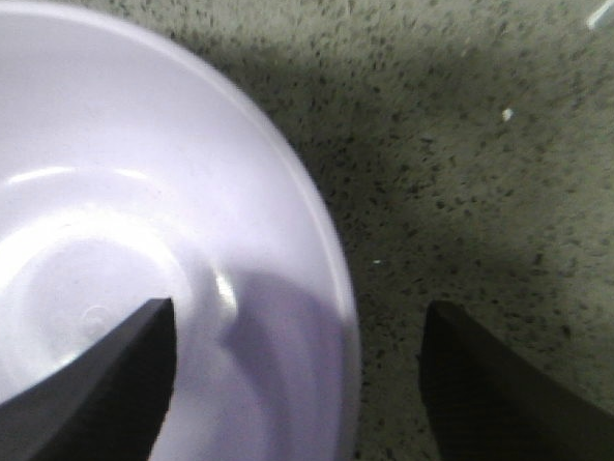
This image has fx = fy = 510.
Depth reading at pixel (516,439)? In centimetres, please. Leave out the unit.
7.6
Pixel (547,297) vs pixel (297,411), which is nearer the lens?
pixel (297,411)
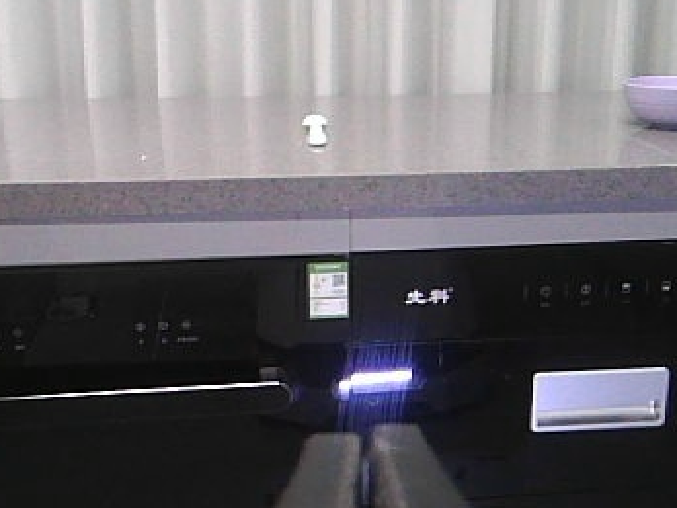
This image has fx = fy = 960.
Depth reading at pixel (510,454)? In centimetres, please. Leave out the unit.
112.9
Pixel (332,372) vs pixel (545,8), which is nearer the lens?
pixel (332,372)
